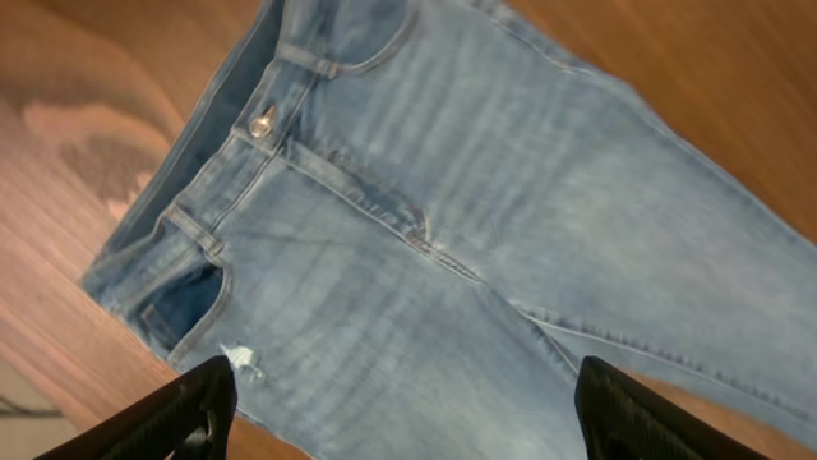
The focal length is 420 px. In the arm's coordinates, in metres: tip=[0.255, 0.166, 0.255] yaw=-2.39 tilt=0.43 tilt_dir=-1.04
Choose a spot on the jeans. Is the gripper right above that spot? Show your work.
Jeans: pixel (427, 222)
Going straight down, the gripper lands at: (377, 259)
Error right in the image ≈ 0.043 m
Error up in the image ≈ 0.033 m
Image right, in the arm's axes = (cos(yaw), sin(yaw)) = (cos(-2.39), sin(-2.39)) = (-0.731, -0.683)
Image up, in the arm's axes = (-sin(yaw), cos(yaw)) = (0.683, -0.731)
Move = error right · image right + error up · image up = 0.043 · (-0.731, -0.683) + 0.033 · (0.683, -0.731) = (-0.009, -0.053) m
Goal = tip + move = (0.255, 0.166) + (-0.009, -0.053) = (0.246, 0.113) m
Length of the move = √((-0.009)² + (-0.053)²) = 0.054 m
Lined up (within 0.02 m)? 0.054 ≥ 0.02, so no
